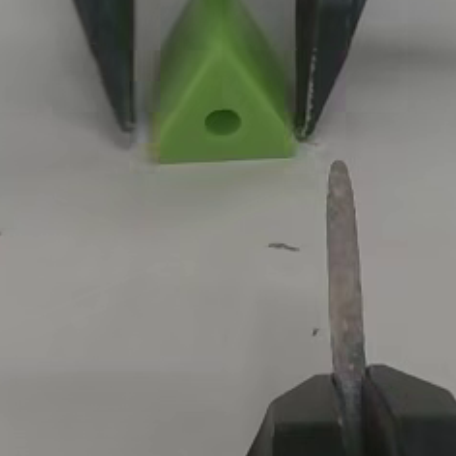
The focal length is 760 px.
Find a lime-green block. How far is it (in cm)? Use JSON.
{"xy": [221, 97], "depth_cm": 16.4}
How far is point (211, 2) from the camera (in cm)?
16.6
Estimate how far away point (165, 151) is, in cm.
17.5
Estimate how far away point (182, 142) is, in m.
0.173
